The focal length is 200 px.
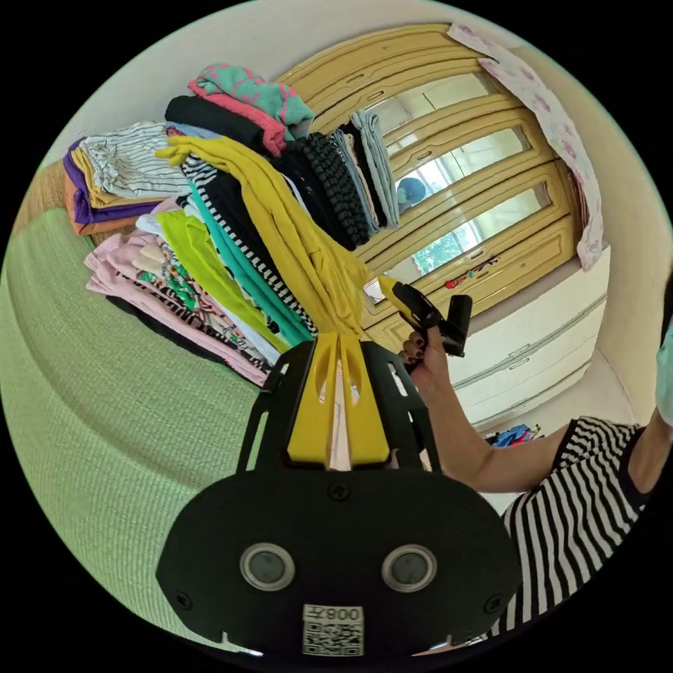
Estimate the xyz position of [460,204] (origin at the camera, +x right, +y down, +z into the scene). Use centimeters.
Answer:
(61.6, -69.6, 72.6)

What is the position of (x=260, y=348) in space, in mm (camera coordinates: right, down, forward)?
(-147, 9, 358)

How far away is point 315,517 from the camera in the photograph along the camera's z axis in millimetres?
41

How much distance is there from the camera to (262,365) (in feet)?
1.332

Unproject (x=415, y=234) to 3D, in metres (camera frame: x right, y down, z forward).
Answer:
(0.391, -0.549, 0.865)

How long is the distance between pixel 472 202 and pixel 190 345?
1279 millimetres

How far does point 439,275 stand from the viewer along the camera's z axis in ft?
3.340

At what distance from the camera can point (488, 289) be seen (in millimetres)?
1014

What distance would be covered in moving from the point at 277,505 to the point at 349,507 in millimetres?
20

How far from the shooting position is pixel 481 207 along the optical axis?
70.5cm

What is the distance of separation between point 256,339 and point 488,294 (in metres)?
1.350

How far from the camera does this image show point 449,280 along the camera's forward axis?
102.9cm

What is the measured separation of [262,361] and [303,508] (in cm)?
38.7

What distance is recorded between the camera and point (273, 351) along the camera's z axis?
1.196 ft

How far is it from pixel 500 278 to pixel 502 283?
4.0 centimetres

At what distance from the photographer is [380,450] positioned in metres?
0.064

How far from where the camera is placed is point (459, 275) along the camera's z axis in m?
1.001
